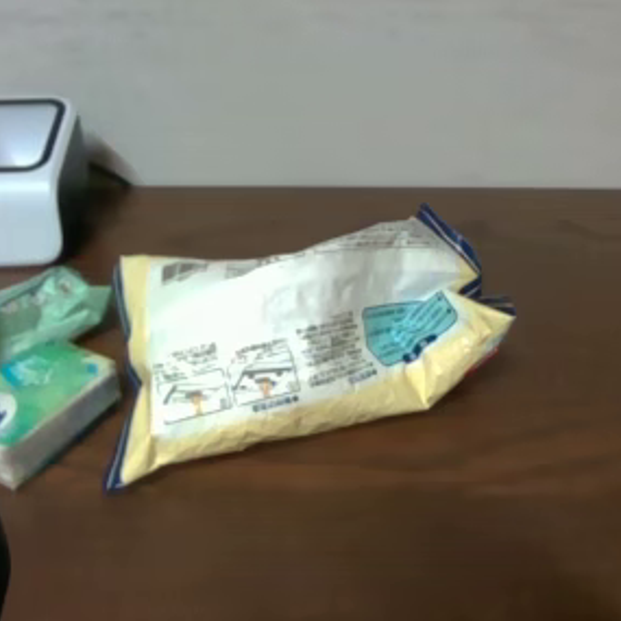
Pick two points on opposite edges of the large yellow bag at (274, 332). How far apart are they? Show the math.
Actual span ~ 17.9 cm
Edge pixels: (129, 370), (479, 280)
Span in the image = sqrt((479 - 129)**2 + (370 - 280)**2) = 361 px
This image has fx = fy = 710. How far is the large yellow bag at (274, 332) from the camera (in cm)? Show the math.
Distance = focal length * actual span / span in the image = 710 * 17.9 / 361 = 35.2 cm
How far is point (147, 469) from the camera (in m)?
0.312
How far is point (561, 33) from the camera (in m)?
0.537
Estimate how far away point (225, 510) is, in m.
0.304
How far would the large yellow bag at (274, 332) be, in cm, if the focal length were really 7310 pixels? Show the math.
Distance = focal length * actual span / span in the image = 7310 * 17.9 / 361 = 362.5 cm
